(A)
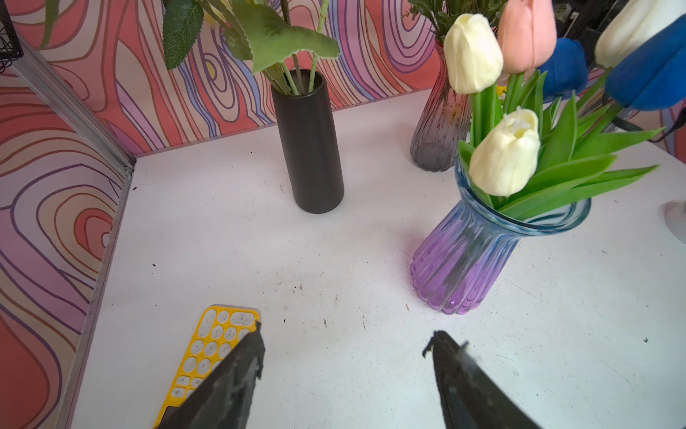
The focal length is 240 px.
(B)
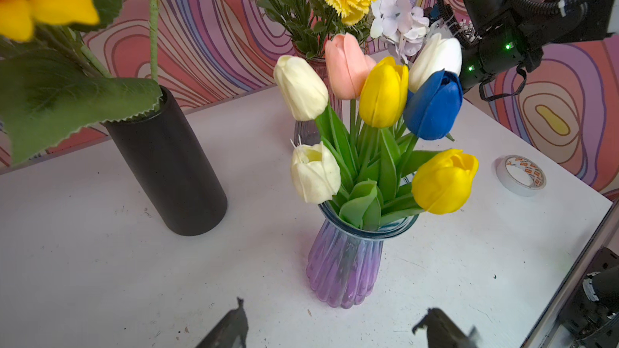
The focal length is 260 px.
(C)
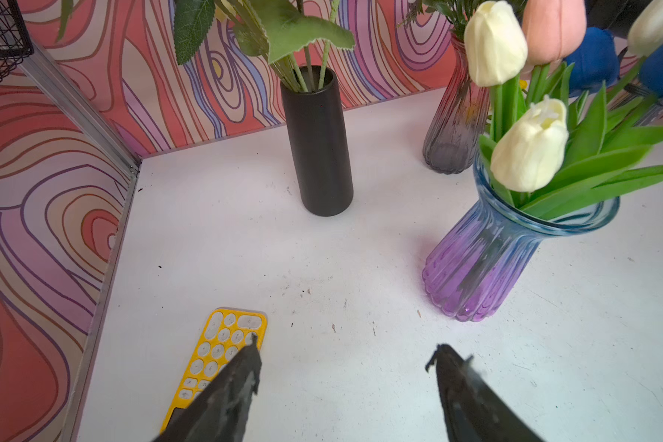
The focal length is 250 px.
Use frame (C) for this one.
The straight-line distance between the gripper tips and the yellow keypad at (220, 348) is 31.3 centimetres.
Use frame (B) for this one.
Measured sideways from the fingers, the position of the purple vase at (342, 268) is 1.1 centimetres to the right.
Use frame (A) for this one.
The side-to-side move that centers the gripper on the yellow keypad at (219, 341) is 17.4 centimetres to the left.
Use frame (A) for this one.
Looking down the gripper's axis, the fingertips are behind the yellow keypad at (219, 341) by 15.6 centimetres.
